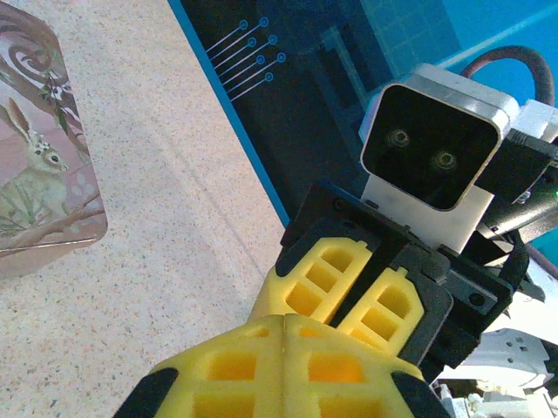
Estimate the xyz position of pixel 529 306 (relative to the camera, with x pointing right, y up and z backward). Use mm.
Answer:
(191, -75, -256)

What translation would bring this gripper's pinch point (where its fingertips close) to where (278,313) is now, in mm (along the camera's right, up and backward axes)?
(-1, 0, -18)

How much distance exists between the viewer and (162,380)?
0.059 m

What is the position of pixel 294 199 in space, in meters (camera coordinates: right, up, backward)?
(0.033, 0.018, -0.723)

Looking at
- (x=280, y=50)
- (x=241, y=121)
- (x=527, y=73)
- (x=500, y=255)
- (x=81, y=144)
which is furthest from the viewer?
(x=241, y=121)

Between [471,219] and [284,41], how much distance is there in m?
0.600

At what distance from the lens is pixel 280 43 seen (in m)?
0.646

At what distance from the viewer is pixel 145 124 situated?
1.446 ft

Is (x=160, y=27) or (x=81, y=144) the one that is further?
(x=160, y=27)

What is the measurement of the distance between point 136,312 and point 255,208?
311 millimetres

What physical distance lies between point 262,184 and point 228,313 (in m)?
0.315

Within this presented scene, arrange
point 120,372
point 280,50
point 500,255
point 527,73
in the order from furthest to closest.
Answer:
point 280,50 > point 527,73 > point 120,372 > point 500,255

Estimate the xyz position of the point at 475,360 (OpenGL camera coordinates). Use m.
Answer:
(0.214, -0.165, -0.365)

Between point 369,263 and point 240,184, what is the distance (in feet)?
1.535

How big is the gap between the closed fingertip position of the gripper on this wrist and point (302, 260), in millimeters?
37

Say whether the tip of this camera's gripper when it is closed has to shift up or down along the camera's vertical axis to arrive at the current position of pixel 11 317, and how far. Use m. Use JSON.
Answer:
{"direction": "down", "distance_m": 0.044}

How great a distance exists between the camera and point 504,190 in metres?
0.120

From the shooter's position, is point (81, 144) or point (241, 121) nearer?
point (81, 144)

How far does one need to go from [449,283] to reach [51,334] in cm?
28.0

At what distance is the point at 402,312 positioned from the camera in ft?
0.385

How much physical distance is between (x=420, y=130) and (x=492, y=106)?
0.073ft

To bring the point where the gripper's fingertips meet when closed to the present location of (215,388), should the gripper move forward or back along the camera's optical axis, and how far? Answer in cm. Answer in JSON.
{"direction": "back", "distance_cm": 3.6}

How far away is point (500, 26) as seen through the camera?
0.523 metres

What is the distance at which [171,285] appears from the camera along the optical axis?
1.237 ft

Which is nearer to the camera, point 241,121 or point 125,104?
point 125,104

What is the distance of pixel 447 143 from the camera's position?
11.6 cm

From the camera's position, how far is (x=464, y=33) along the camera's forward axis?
54.3 centimetres
